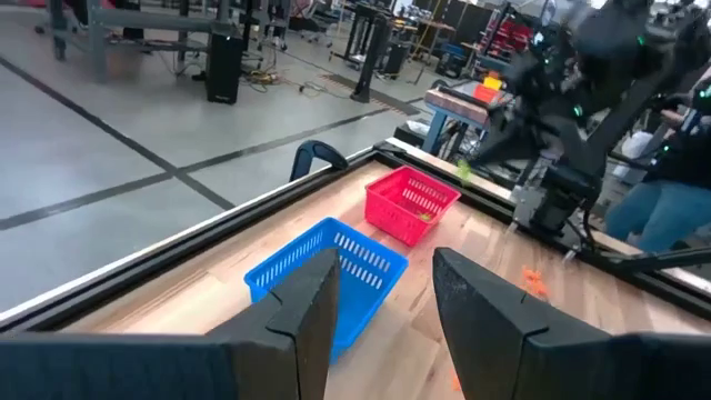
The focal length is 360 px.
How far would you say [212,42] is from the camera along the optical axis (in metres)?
3.00

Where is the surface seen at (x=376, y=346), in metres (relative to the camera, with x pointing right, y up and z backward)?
(0.019, -0.147, -0.369)

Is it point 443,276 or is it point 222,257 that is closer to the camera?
point 443,276

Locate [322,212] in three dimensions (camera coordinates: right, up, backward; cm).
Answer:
(-5.4, -1.5, -55.5)

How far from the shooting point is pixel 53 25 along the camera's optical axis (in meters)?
2.91

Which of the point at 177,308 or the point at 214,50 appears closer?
the point at 177,308

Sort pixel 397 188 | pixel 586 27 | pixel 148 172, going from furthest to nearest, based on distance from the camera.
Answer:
pixel 148 172
pixel 397 188
pixel 586 27

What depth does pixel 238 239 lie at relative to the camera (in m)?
0.45

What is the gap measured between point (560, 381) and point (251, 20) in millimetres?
5376

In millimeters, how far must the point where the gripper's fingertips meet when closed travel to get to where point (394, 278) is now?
282

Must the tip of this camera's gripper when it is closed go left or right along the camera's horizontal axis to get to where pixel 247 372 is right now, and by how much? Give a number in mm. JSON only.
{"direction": "left", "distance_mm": 21}

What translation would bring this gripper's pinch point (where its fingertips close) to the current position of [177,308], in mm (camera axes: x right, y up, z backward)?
(-182, -82, -232)

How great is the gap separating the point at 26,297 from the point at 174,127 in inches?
64.25

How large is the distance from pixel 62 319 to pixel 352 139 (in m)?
3.12

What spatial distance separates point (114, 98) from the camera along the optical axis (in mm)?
2704

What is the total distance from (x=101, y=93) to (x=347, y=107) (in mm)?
2323

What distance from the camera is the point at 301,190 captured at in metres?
0.57

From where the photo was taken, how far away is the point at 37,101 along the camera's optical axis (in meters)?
2.34

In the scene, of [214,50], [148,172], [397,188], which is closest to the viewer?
[397,188]

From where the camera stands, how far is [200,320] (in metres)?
0.34

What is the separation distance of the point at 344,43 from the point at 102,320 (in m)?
6.29

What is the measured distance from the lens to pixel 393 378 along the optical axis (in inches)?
13.49

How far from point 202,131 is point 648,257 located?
268.4 centimetres

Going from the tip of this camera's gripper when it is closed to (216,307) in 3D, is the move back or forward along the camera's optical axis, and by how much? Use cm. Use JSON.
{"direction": "forward", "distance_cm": 24.4}

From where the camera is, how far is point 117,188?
5.975 ft

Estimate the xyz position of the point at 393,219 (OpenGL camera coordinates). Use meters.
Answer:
(0.053, -0.024, -0.532)
